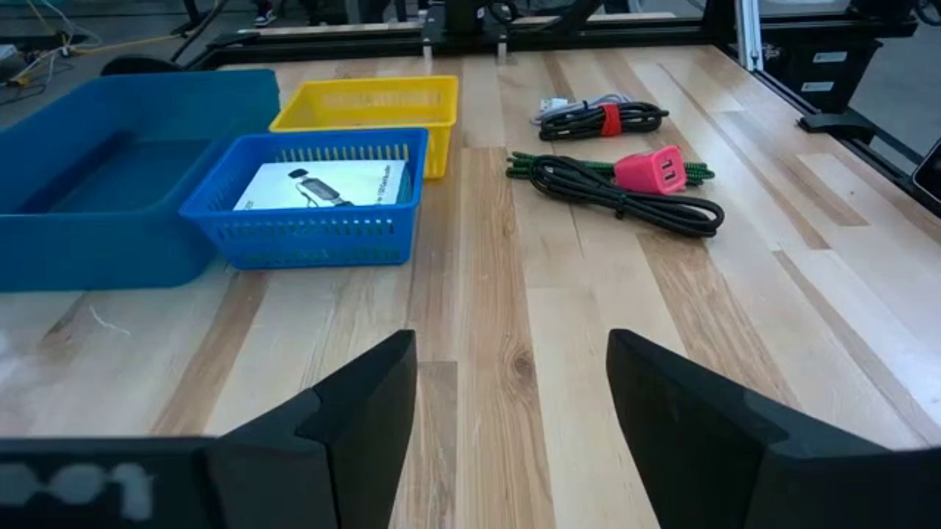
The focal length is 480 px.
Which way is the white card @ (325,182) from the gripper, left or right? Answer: Left.
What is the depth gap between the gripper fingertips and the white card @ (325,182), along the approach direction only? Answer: 263 mm.
